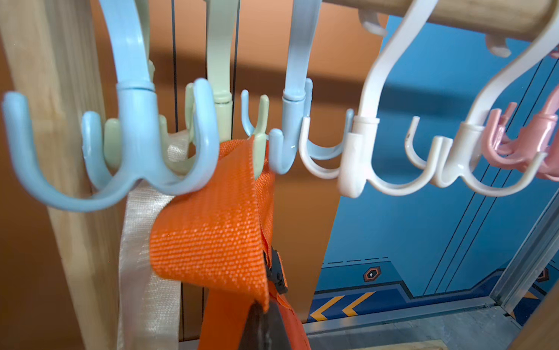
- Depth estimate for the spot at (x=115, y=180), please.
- Estimated at 10.0 centimeters.
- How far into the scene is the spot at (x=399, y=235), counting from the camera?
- Around 55.4 centimeters.
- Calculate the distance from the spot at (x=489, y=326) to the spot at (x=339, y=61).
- Looks like 72.2 centimeters.
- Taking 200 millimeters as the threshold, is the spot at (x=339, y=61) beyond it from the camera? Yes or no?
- Yes
